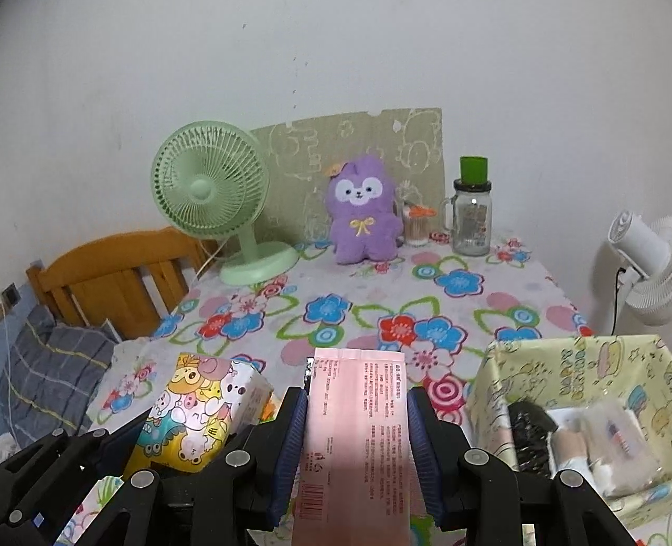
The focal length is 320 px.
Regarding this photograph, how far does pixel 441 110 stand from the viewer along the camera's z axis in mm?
603

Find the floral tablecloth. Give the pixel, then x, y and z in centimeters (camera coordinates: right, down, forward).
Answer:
(358, 311), at (3.4, 5.8, 48.5)

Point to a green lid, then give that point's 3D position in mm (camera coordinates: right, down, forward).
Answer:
[473,170], at (243, -191, 525)

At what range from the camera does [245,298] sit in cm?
58.1

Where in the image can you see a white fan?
[658,264]

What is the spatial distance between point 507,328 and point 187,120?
78.9 centimetres

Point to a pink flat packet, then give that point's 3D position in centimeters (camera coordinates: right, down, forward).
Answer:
(355, 449), at (0.6, 6.2, 10.2)

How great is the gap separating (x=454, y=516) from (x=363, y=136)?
695mm

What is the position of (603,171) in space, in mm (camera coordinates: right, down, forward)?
(655, -286, 576)

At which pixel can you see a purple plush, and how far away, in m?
[361, 217], 0.607 m

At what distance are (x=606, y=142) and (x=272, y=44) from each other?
80.9 cm

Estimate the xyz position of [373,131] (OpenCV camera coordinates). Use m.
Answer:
(0.076, -0.307, 0.646)

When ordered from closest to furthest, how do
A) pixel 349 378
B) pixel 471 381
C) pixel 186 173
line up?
pixel 349 378 → pixel 471 381 → pixel 186 173

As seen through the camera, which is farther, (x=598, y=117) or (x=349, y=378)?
(x=598, y=117)

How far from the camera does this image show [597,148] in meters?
0.555

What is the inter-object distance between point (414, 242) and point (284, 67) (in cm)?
48.0

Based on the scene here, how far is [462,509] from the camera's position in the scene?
56 mm

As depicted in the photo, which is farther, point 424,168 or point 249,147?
point 424,168

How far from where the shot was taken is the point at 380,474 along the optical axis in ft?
0.308

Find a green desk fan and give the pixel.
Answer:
(211, 190)

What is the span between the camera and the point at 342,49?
1.855 ft

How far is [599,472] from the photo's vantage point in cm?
16.1

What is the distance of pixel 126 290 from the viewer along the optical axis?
2.870 feet
